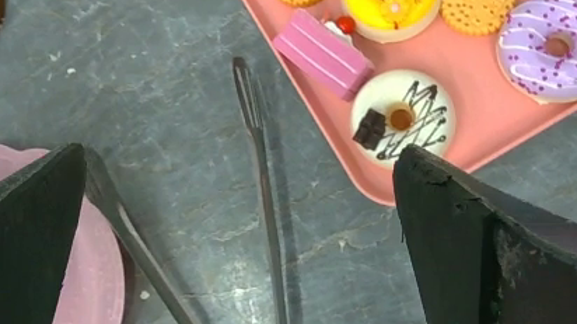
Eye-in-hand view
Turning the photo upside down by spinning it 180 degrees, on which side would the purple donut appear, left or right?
left
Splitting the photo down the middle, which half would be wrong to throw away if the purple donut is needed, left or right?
right
